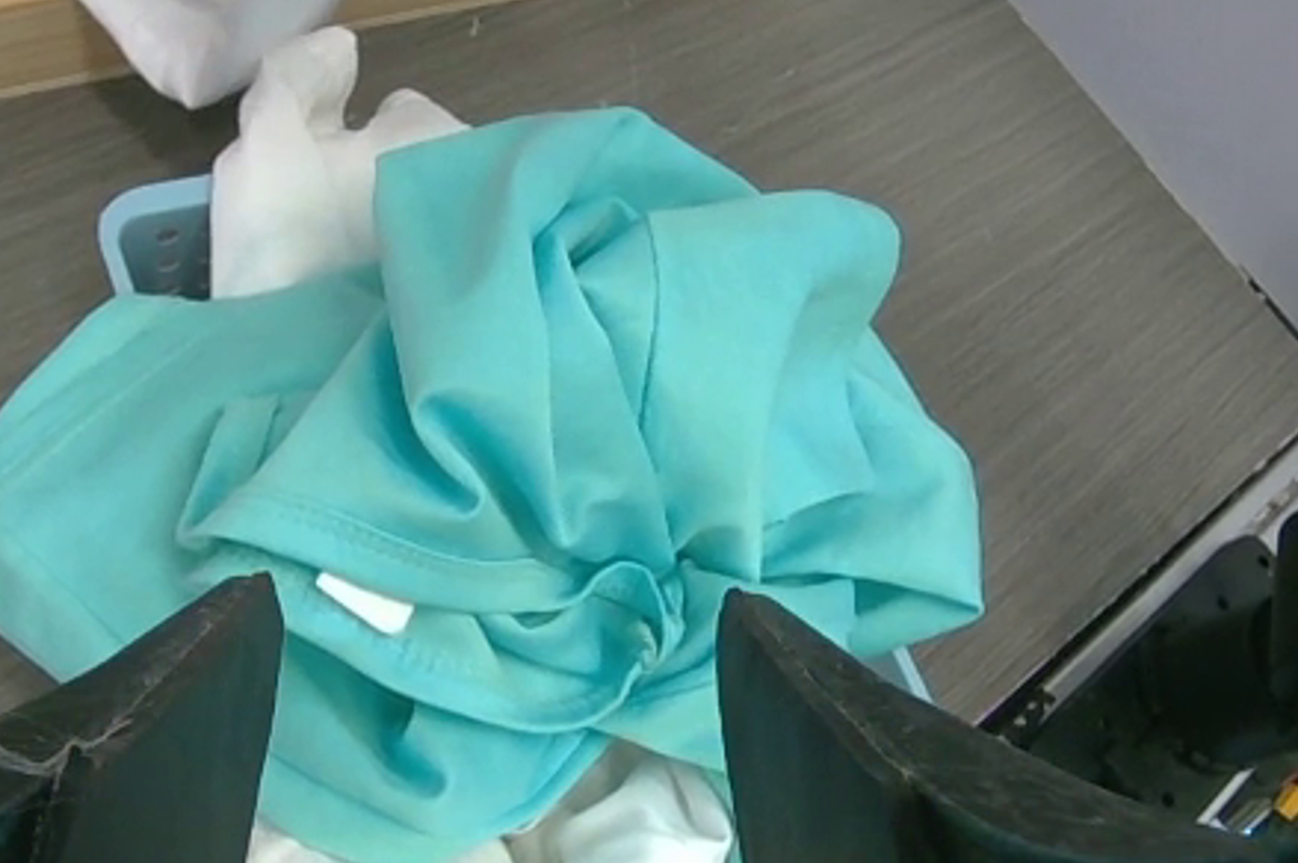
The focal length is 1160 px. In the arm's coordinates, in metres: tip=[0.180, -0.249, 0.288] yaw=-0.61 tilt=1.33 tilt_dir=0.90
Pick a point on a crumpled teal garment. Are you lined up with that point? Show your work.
Crumpled teal garment: at (572, 418)
Where the gripper would land if it went straight down: (323, 808)
Error right in the picture ~ 0.044 m
Error up in the picture ~ 0.085 m
Picture right, in the arm's axes = (cos(yaw), sin(yaw)) = (cos(-0.61), sin(-0.61)) = (0.820, -0.573)
Picture up, in the arm's axes = (-sin(yaw), cos(yaw)) = (0.573, 0.820)
Move = error right * picture right + error up * picture up = 0.044 * (0.820, -0.573) + 0.085 * (0.573, 0.820) = (0.085, 0.044) m
New position = tip + move = (0.180, -0.249) + (0.085, 0.044) = (0.265, -0.205) m
Length of the move = sqrt(0.085**2 + 0.044**2) = 0.096 m
Lined up (within 0.02 m)? 0.096 >= 0.02, so no
